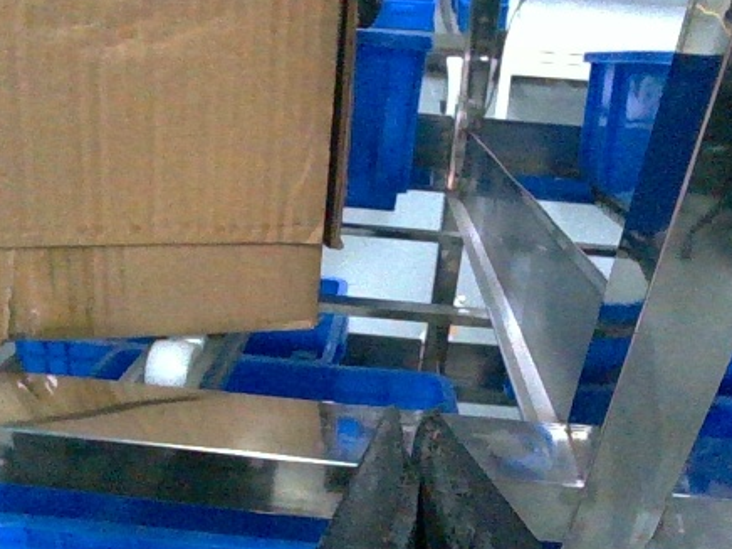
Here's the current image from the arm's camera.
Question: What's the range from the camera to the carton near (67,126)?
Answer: Roughly 29.7 centimeters.

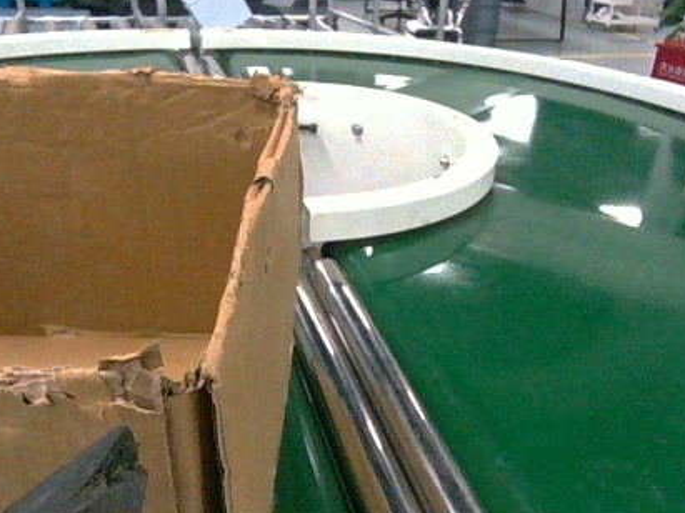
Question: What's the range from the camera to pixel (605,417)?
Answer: Roughly 46.1 centimeters.

